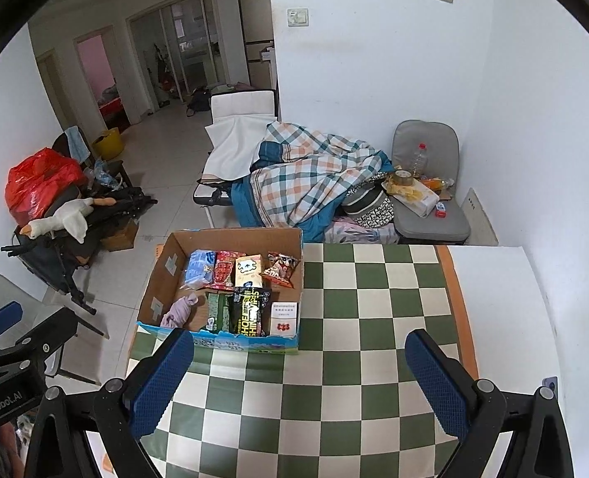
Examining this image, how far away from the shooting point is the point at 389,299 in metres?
0.55

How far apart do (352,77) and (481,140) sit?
66.5 cm

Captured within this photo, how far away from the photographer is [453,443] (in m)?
0.31

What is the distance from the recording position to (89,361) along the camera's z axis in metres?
1.09

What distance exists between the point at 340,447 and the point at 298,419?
0.330 feet

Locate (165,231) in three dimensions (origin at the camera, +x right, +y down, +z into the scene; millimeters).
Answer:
(-947, -68, 1723)

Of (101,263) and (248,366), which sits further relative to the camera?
(101,263)

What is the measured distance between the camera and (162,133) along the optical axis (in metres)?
2.94

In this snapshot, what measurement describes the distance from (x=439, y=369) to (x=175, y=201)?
2.17 m

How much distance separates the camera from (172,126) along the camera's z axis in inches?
120.83

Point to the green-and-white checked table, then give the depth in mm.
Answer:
[342,370], 453 mm

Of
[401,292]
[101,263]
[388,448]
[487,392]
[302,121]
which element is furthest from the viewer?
[101,263]

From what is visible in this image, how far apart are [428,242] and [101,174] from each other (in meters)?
2.31

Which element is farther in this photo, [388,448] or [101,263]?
[101,263]

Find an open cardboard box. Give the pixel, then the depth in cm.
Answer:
(158, 285), 51.8 cm

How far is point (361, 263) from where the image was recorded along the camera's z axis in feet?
2.01

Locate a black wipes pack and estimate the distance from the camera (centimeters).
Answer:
(251, 311), 50.1 centimeters

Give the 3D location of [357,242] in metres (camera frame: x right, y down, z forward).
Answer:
(0.302, 0.014, 1.204)

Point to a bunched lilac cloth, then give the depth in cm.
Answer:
(181,311), 50.5 cm

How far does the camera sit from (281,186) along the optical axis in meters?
1.11

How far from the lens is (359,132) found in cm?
117.3
